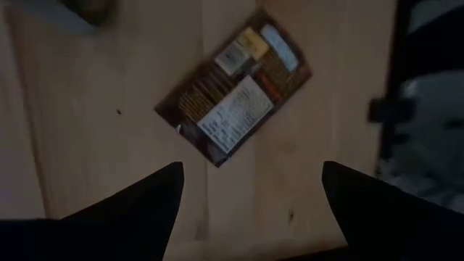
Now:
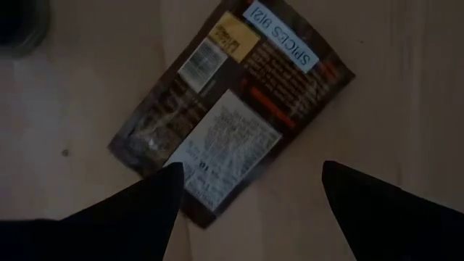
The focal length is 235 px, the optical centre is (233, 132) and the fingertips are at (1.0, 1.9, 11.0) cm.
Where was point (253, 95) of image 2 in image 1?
[262, 80]
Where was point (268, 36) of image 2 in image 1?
[273, 46]
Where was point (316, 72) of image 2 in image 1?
[295, 70]
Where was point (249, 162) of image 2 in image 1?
[254, 120]
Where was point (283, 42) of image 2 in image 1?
[281, 51]
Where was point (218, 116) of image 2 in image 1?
[240, 91]
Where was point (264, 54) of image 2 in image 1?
[271, 57]
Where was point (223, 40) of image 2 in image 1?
[247, 45]
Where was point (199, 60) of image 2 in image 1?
[230, 55]
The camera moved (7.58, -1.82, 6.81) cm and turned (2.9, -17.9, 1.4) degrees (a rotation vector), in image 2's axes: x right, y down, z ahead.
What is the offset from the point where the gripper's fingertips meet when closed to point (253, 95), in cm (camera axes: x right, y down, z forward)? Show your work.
In image 1: (262, 80)
Lens distortion: small
With the camera's turn undone = (262, 80) rotated by (-2.9, 17.9, -1.4) degrees = (340, 87)
Parallax in x = 340 - 253 = 87 px
Pixels from centre = 340 - 233 = 107 px
Depth = (focal length · move right - pixels from centre · move ahead) / parallax = (235 · 7.58 - 107 · 6.81) / 87 = (1781.3 - 728.67) / 87 = 1052.63 / 87 = 12.1 cm
Right of the camera = (x - centre x) · depth / focal length = (253 - 233) · 12.1 / 235 = 1.0 cm
Down from the camera = (y - centre y) · depth / focal length = (95 - 132) · 12.1 / 235 = -1.9 cm
Offset = (right, down, depth) - fingertips = (1.0, -1.9, 12.1) - (1.0, 1.9, 11.0) = (0.0, -3.8, 1.1) cm
Is that point where the fingertips would close? no
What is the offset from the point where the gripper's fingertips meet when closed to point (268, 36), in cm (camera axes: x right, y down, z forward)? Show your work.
In image 1: (273, 46)
Lens distortion: small
With the camera's turn undone = (273, 46) rotated by (-2.9, 17.9, -1.4) degrees = (352, 49)
Parallax in x = 352 - 268 = 84 px
Pixels from centre = 352 - 233 = 119 px
Depth = (focal length · move right - pixels from centre · move ahead) / parallax = (235 · 7.58 - 119 · 6.81) / 84 = (1781.3 - 810.39) / 84 = 970.91 / 84 = 11.6 cm
Right of the camera = (x - centre x) · depth / focal length = (268 - 233) · 11.6 / 235 = 1.7 cm
Down from the camera = (y - centre y) · depth / focal length = (36 - 132) · 11.6 / 235 = -4.7 cm
Offset = (right, down, depth) - fingertips = (1.7, -4.7, 11.6) - (1.0, 1.9, 11.0) = (0.7, -6.6, 0.6) cm
Is that point where the fingertips would close? no
